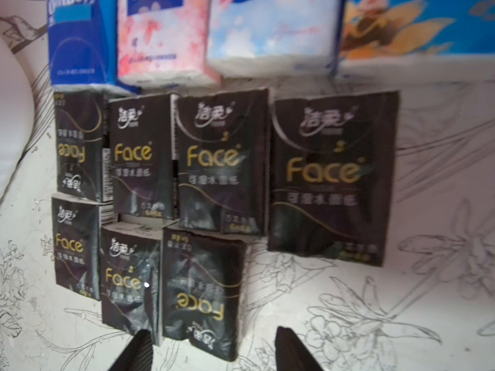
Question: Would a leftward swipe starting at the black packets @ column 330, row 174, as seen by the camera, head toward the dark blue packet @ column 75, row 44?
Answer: Yes.

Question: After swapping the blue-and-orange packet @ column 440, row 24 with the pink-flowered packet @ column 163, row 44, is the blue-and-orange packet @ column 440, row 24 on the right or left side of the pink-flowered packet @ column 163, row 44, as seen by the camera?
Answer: Left.

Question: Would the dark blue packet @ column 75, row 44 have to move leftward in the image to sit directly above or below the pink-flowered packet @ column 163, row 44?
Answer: No.

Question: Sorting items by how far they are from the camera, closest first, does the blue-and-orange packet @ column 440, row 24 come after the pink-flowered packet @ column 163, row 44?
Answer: No.

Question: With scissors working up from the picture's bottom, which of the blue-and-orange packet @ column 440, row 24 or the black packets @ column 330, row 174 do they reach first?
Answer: The black packets.

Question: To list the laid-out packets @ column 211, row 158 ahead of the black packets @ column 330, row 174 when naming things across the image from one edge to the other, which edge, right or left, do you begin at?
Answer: Left.

